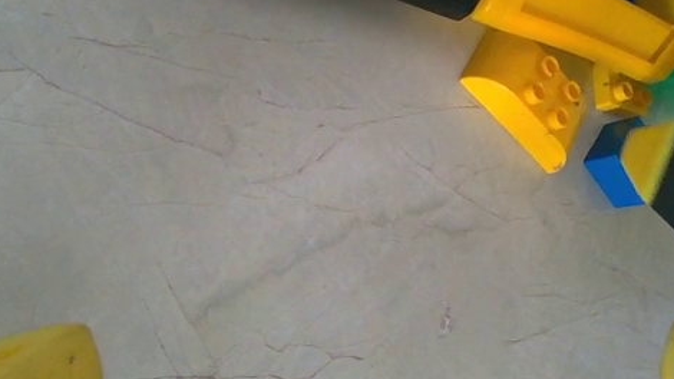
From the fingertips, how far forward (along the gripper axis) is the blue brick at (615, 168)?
~165 millimeters
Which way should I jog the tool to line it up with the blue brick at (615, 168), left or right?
Right
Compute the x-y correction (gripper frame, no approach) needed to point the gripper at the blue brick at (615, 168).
Right: 114 millimeters, down: 57 millimeters
